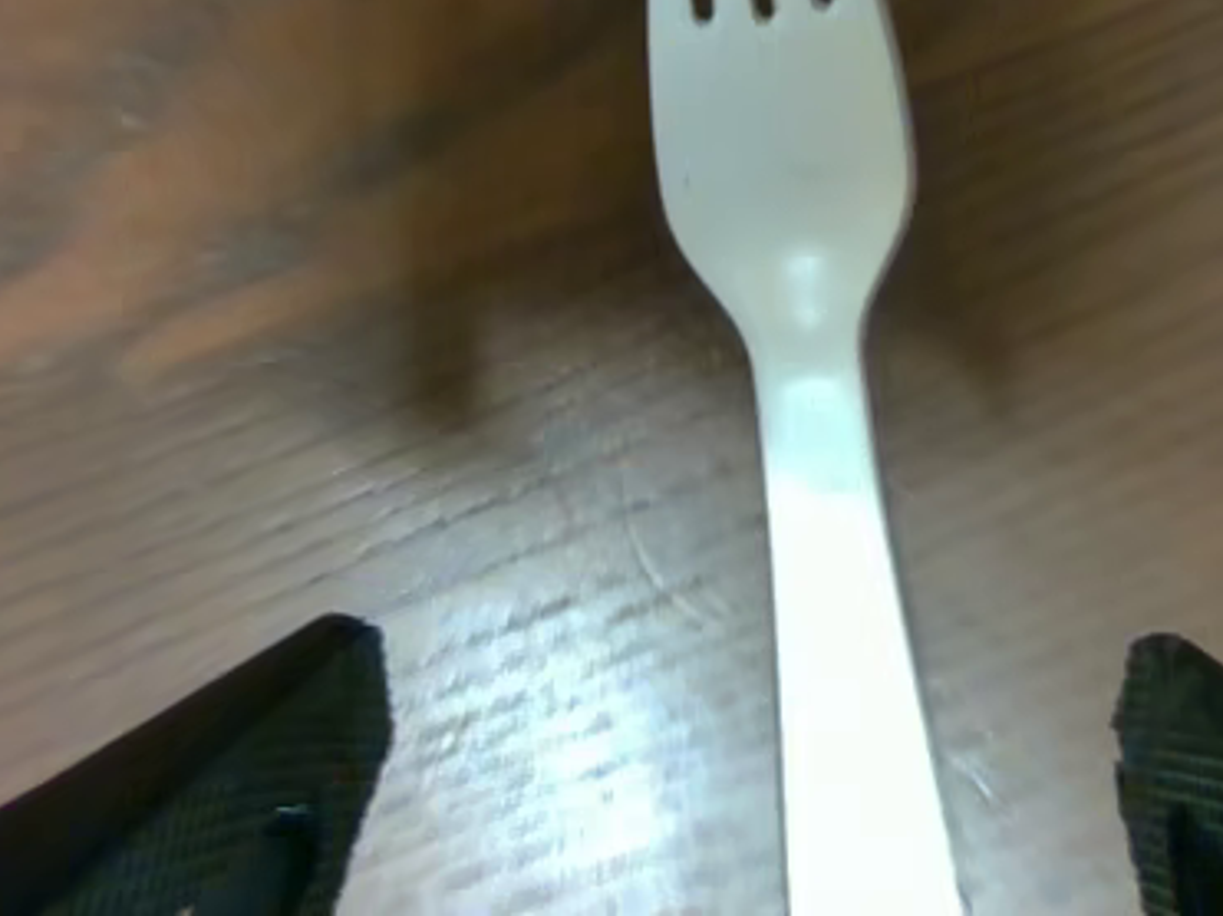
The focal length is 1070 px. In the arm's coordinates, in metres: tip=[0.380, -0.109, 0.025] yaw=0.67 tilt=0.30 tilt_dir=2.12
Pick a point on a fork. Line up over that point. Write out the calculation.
Fork: at (779, 110)
Spot straight below the gripper: (734, 568)
Offset right in the image ≈ 0.004 m
Offset up in the image ≈ 0.055 m
Image right, in the arm's axes = (cos(yaw), sin(yaw)) = (cos(0.67), sin(0.67)) = (0.784, 0.621)
Image up, in the arm's axes = (-sin(yaw), cos(yaw)) = (-0.621, 0.784)
Move = offset right · image right + offset up · image up = 0.004 · (0.784, 0.621) + 0.055 · (-0.621, 0.784) = (-0.031, 0.046) m
Target = tip + move = (0.380, -0.109) + (-0.031, 0.046) = (0.349, -0.063) m
Distance to move = √((-0.031)² + 0.046²) = 0.055 m
Lined up to begin with (within 0.02 m)? 0.055 ≥ 0.02, so no
